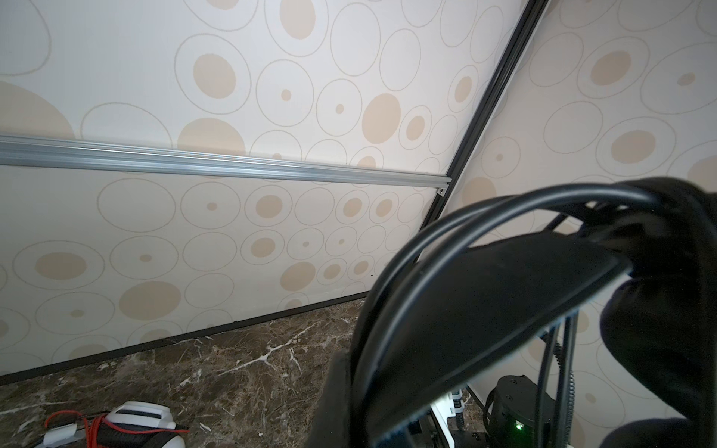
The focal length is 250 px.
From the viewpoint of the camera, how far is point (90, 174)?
0.38 metres

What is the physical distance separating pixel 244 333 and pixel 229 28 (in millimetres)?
609

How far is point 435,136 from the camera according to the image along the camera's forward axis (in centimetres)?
68.9

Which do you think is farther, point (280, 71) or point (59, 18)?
point (280, 71)

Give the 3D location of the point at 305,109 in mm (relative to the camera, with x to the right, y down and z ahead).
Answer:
(-96, -206, 483)

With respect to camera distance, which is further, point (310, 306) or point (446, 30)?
point (310, 306)

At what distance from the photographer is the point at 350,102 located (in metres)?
0.52

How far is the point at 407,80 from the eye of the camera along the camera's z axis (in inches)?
21.81

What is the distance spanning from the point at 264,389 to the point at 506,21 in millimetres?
977

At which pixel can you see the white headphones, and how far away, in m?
(139, 419), 0.389 m

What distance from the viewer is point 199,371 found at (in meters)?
0.55

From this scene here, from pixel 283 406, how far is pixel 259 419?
5.0 centimetres

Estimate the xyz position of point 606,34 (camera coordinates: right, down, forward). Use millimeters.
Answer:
(510, -359, 509)

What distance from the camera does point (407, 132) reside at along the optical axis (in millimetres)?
634

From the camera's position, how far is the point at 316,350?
670 mm

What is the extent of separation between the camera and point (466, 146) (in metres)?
0.74

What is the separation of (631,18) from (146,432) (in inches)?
42.67

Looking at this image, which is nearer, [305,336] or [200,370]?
[200,370]
